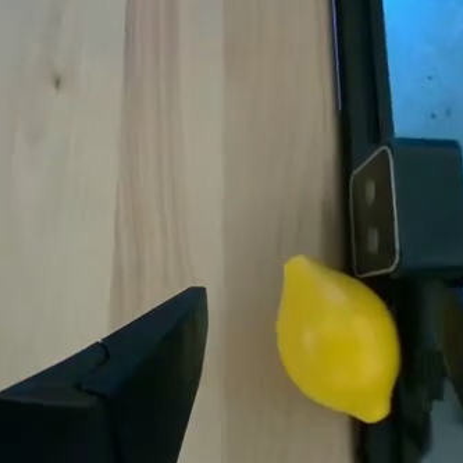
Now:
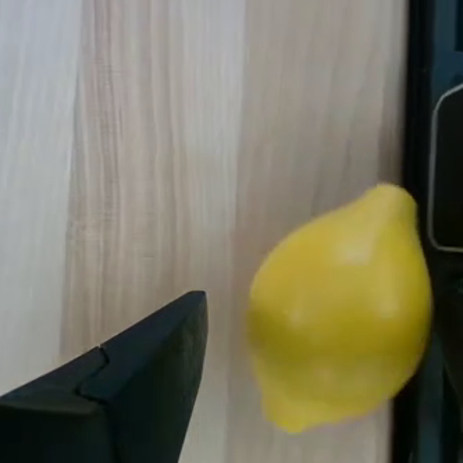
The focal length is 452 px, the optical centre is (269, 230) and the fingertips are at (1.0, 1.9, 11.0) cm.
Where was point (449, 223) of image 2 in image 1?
[362, 258]
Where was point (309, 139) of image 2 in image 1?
[269, 218]
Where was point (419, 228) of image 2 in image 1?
[345, 267]
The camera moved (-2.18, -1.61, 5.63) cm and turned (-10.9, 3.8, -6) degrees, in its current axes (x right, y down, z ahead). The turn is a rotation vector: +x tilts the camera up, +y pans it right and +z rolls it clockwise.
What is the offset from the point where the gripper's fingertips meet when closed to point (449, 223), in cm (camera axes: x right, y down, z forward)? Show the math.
Match in image 1: (362, 258)
Lens distortion: small
With the camera's turn undone = (362, 258) rotated by (10.9, -3.8, 6) degrees = (333, 180)
Shift in x = 333 - 449 = -116 px
Pixels from centre = 333 - 269 = 64 px
Depth = (focal length × move right - pixels from centre × move ahead) / shift = (452 × (-2.18) - 64 × 5.63) / (-116) = (-985.36 - 360.32) / (-116) = -1345.68 / (-116) = 11.6 cm
Right of the camera = (x - centre x) × depth / focal length = (449 - 269) × 11.6 / 452 = 4.6 cm
Down from the camera = (y - centre y) × depth / focal length = (223 - 230) × 11.6 / 452 = -0.2 cm
From the fingertips = (right, down, depth) - fingertips = (4.6, -0.2, 11.6) - (1.0, 1.9, 11.0) = (3.6, -2.1, 0.6) cm
Would the fingertips close on that exact spot? maybe
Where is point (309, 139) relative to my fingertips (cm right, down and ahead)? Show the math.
Match in image 1: (269, 218)
Lens distortion: small
With the camera's turn undone = (269, 218) rotated by (10.9, -3.8, 6) degrees = (244, 129)
Shift in x = 244 - 309 = -65 px
Pixels from centre = 244 - 269 = -25 px
Depth = (focal length × move right - pixels from centre × move ahead) / shift = (452 × (-2.18) - (-25) × 5.63) / (-65) = (-985.36 - (-140.75)) / (-65) = -844.61 / (-65) = 13.0 cm
Right of the camera = (x - centre x) × depth / focal length = (309 - 269) × 13.0 / 452 = 1.2 cm
Down from the camera = (y - centre y) × depth / focal length = (139 - 230) × 13.0 / 452 = -2.6 cm
From the fingertips = (right, down, depth) - fingertips = (1.2, -2.6, 13.0) - (1.0, 1.9, 11.0) = (0.2, -4.5, 2.0) cm
Would the fingertips close on that exact spot? no
